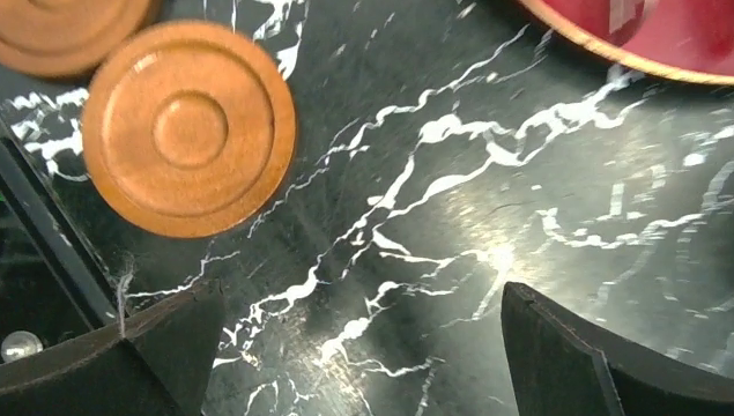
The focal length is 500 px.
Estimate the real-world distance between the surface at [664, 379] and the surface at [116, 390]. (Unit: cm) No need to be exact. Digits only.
9

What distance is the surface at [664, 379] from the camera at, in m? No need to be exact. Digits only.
0.07

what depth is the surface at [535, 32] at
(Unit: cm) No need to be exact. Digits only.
26

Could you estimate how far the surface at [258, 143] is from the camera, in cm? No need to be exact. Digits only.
26

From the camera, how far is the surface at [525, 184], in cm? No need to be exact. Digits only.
25

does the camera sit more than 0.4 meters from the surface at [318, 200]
No.

